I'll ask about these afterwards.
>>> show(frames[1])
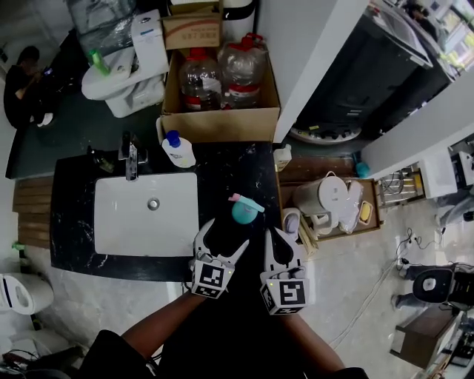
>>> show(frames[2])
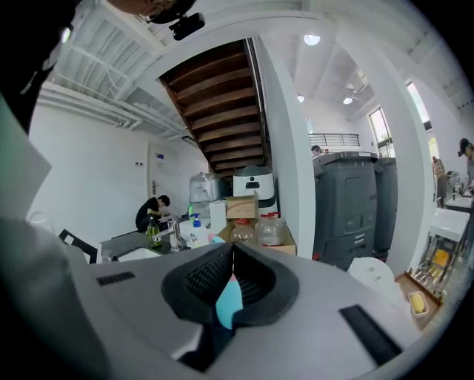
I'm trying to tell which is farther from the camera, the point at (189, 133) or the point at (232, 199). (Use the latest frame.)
the point at (189, 133)
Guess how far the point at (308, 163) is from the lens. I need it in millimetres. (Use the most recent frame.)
537 mm
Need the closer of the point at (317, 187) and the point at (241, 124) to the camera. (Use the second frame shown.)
the point at (317, 187)
